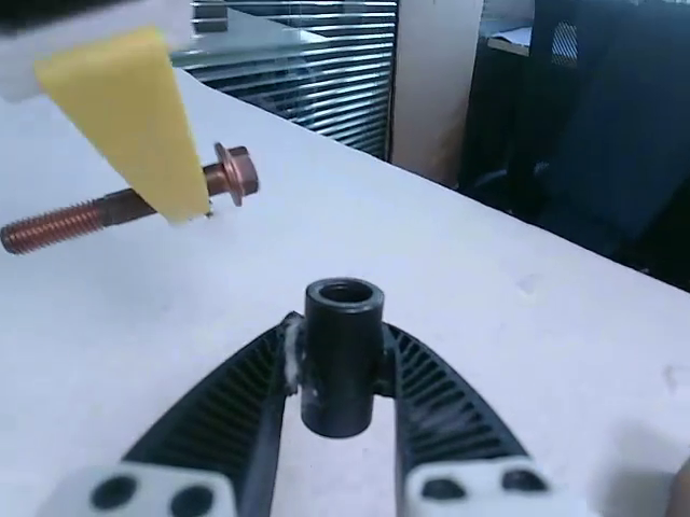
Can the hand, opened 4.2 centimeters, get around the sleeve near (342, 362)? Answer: Yep
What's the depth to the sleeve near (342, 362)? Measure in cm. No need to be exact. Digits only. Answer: 12
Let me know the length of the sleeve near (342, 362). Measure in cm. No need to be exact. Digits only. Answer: 4
